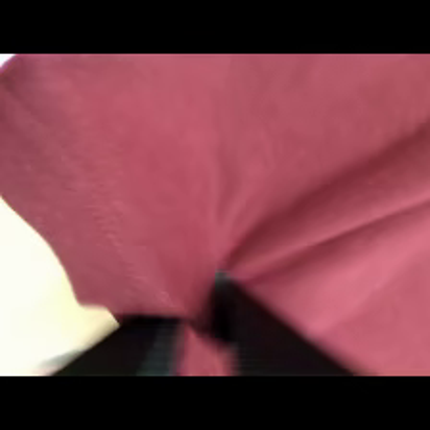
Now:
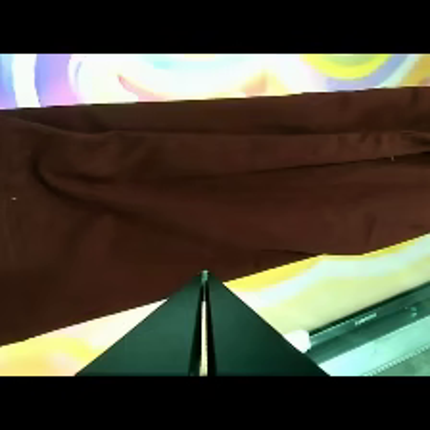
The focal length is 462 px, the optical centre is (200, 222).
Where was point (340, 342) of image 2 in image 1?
out of view
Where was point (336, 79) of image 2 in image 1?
out of view
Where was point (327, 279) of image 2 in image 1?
out of view
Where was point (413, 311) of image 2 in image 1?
out of view
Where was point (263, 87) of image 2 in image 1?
out of view
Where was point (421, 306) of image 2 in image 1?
out of view
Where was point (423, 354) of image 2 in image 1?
out of view
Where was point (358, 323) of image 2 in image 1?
out of view
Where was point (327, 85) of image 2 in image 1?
out of view
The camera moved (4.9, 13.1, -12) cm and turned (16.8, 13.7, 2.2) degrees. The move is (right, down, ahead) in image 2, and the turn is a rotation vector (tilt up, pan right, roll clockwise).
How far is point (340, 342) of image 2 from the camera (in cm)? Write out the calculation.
In image 1: out of view, so can't triangulate
Depth by eye ≈ 48.2 cm
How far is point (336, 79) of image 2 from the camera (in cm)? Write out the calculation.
In image 1: out of view, so can't triangulate
Depth by eye ≈ 39.2 cm
